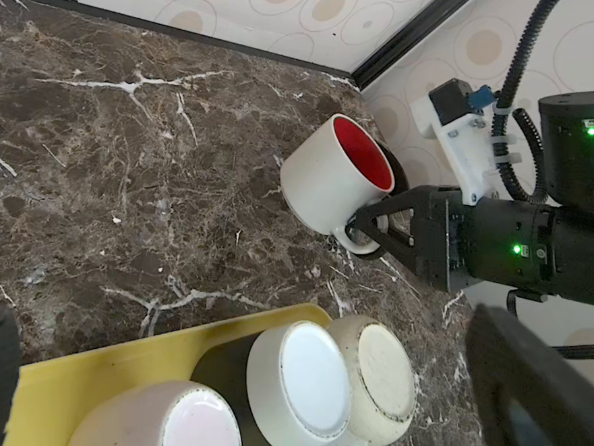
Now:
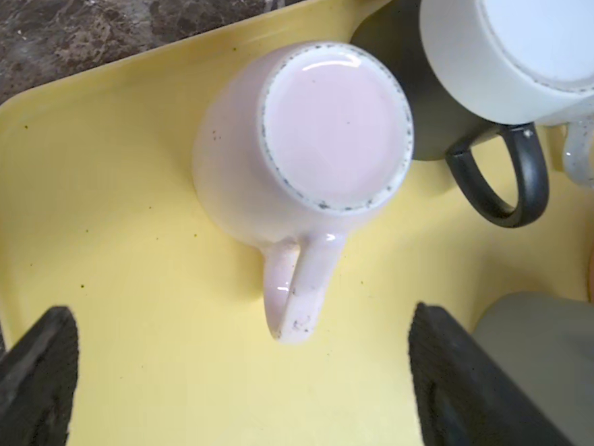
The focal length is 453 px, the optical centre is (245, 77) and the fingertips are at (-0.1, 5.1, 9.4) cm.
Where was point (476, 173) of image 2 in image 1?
out of view
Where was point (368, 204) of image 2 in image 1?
out of view
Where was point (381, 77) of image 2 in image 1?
[228, 416]
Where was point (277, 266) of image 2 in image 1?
out of view
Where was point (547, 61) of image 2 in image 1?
[311, 415]
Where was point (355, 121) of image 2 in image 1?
out of view
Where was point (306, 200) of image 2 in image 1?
out of view
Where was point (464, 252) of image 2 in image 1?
out of view
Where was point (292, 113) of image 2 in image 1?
[179, 437]
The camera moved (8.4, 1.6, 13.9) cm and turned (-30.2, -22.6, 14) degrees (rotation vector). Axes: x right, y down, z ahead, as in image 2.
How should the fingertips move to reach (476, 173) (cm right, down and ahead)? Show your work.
Match in image 1: out of view, so can't triangulate
Estimated depth ≈ 23.8 cm
Right of the camera ≈ 12.2 cm
Down from the camera ≈ 4.7 cm
Offset = (right, down, depth) − fingertips = (12.2, 4.7, 23.8) − (-0.1, 5.1, 9.4) = (12.3, -0.4, 14.4) cm
Would closing now pinch that exact spot? no
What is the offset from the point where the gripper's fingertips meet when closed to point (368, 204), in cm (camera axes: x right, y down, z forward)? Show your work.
Match in image 1: out of view, so can't triangulate
Estimated depth ≈ 14.0 cm
Right of the camera ≈ 3.8 cm
Down from the camera ≈ 3.7 cm
Offset = (right, down, depth) − fingertips = (3.8, 3.7, 14.0) − (-0.1, 5.1, 9.4) = (3.9, -1.4, 4.6) cm
Would closing now pinch that exact spot? no
